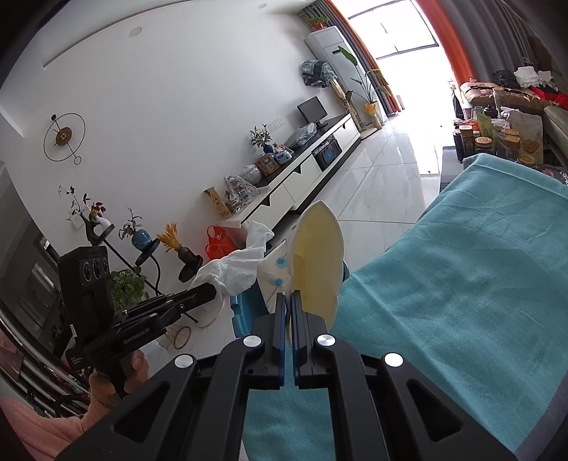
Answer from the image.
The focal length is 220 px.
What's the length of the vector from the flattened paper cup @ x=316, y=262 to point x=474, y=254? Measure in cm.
15.0
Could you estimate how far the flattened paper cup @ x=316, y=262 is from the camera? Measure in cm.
13.5
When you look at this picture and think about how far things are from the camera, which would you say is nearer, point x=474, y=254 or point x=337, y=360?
point x=337, y=360
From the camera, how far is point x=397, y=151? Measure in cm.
185.8
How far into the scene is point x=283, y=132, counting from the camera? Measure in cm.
218.3
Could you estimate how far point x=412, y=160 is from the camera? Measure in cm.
162.8
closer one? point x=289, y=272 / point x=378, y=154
point x=289, y=272
